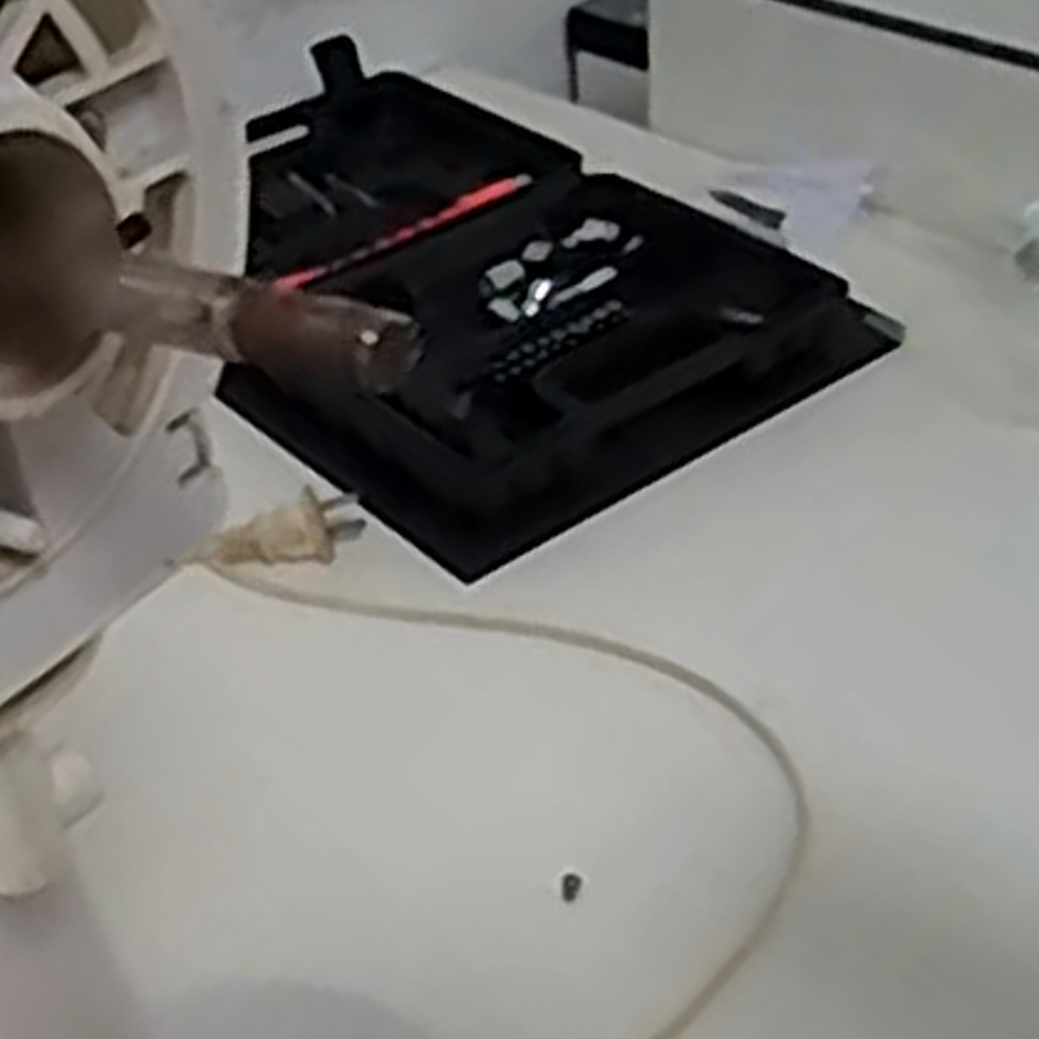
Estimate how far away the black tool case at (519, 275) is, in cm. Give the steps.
Opposite edges: (250, 123), (822, 392)
Real size ≈ 29.1 cm
Apparent size = sqrt((822 - 250)^2 + (392 - 123)^2) = 632 px
Focal length ≈ 1700 px
Depth = focal length * real size / apparent size = 1700 * 29.1 / 632 = 78.3 cm
